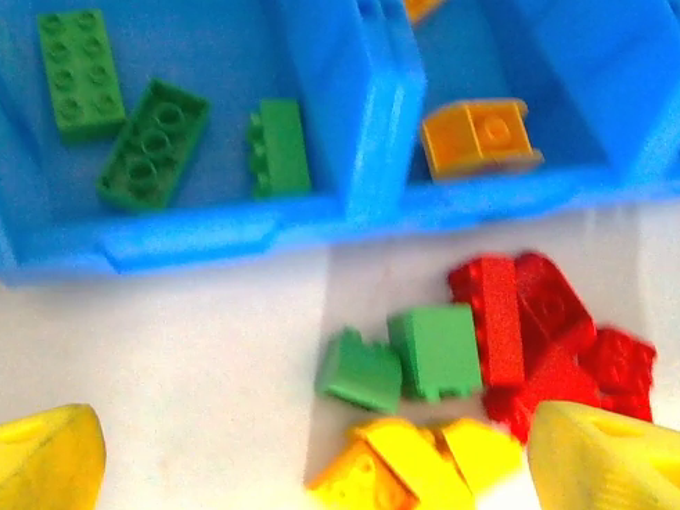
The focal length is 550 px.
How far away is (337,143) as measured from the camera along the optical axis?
22.9 cm

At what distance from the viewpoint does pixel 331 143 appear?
0.770 feet

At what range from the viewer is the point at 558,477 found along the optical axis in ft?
0.289

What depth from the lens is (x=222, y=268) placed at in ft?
0.888

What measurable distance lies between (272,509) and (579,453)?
0.200 metres

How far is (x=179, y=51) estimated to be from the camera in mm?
290

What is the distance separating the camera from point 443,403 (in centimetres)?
28.3

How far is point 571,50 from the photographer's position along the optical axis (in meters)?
0.297

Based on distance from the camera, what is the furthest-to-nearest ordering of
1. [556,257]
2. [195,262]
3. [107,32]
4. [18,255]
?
1. [556,257]
2. [107,32]
3. [195,262]
4. [18,255]

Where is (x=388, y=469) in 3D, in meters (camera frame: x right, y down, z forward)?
(0.021, 0.094, 0.245)

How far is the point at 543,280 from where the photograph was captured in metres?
0.297

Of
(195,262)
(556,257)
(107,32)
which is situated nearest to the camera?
(195,262)

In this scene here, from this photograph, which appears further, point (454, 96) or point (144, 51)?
point (454, 96)

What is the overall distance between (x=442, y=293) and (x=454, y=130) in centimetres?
8.7

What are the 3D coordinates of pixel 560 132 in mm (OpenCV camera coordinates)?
(124, -70, 312)

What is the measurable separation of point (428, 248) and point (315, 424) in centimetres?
11.3

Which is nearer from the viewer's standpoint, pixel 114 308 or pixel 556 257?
pixel 114 308

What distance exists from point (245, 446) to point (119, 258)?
4.12 inches

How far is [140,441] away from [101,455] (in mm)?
162

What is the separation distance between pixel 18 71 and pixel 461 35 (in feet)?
0.854

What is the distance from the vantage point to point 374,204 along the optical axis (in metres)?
0.234

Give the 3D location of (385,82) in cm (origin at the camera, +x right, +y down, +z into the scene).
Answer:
(1.6, -6.1, 19.1)

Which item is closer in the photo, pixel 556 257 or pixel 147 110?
pixel 147 110
